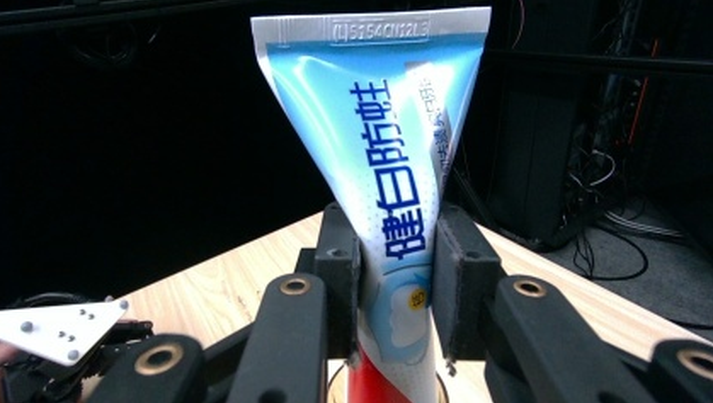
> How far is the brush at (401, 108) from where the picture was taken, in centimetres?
no brush in view
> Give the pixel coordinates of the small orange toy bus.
not in view
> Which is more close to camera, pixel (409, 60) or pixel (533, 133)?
pixel (409, 60)
